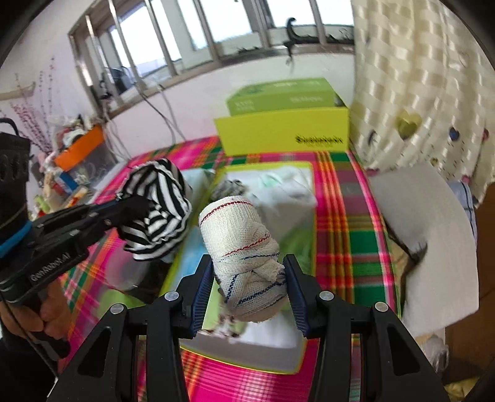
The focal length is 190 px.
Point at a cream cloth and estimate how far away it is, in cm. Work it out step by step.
Location: (243, 250)
Edges: (214, 269), (278, 247)
Apparent span = sqrt((278 - 214)^2 + (269 - 247)^2) = 68 px
Physical span ≈ 4.0 cm
Distance = focal length * physical span / apparent span = 190 * 4.0 / 68 = 11.2 cm
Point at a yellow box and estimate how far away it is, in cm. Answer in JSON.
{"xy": [318, 129], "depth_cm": 32.1}
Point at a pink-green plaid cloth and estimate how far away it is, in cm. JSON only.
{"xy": [353, 257], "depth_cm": 19.2}
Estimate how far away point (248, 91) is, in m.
0.340
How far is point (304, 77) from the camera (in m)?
0.369
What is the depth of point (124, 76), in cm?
46.7
